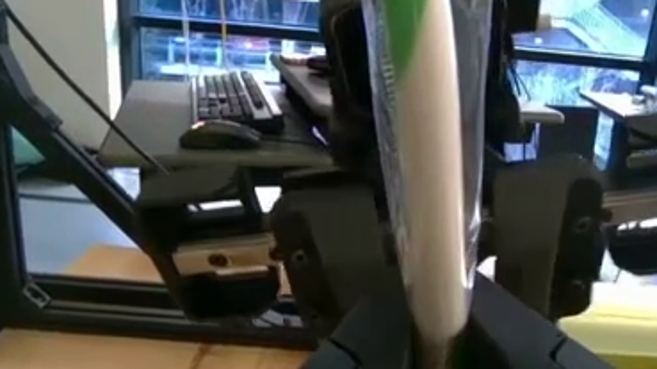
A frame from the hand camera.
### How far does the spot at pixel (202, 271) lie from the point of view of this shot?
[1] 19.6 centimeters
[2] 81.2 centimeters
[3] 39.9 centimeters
1

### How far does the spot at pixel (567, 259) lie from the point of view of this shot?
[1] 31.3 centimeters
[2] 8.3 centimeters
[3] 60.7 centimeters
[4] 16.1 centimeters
4

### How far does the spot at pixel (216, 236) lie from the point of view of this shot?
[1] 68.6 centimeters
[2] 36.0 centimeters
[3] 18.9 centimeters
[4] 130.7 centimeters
3

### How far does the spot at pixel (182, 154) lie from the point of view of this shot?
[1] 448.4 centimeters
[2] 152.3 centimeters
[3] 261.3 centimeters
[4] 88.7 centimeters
4

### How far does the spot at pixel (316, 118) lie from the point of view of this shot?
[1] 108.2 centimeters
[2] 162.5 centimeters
1

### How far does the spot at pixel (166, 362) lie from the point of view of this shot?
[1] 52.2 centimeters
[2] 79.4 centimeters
1

